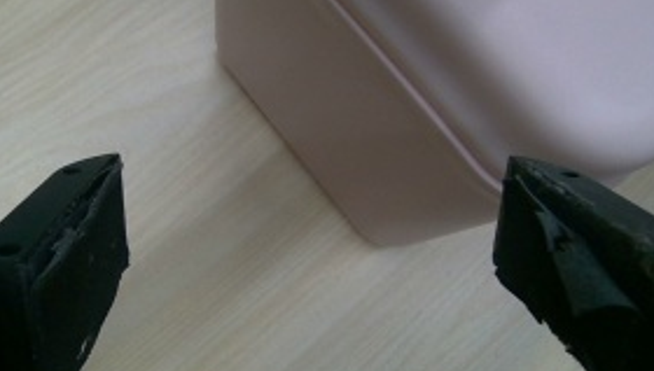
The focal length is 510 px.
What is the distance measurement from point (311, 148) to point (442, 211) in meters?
0.076

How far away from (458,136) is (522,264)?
5.2 cm

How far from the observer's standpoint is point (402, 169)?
0.173 metres

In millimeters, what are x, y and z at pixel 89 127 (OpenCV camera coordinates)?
(-118, -29, 238)

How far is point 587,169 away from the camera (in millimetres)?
121

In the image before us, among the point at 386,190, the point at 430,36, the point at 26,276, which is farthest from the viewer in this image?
the point at 386,190

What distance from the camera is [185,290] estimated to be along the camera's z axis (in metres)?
0.230

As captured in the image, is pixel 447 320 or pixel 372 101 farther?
pixel 447 320

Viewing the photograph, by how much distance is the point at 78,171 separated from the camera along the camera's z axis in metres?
0.085

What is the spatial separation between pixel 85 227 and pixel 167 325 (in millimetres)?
163

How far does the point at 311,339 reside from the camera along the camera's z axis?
0.779 ft

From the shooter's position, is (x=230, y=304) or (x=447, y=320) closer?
(x=230, y=304)

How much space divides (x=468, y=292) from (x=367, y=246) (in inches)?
2.11

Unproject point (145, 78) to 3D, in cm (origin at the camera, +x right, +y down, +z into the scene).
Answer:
(-9.4, -5.5, 25.0)

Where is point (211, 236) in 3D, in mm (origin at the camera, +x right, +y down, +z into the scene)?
(-56, 25, 238)

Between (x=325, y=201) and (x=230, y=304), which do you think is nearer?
(x=230, y=304)

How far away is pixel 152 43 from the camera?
255mm

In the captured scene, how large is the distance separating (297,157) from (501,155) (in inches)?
5.48

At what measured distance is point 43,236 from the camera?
0.066 meters

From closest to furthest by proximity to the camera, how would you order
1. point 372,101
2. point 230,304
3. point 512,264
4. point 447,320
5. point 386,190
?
point 512,264
point 372,101
point 386,190
point 230,304
point 447,320

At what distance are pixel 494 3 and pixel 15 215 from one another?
105mm

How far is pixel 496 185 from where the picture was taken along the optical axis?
138 mm

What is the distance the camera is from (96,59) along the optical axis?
24.6 centimetres
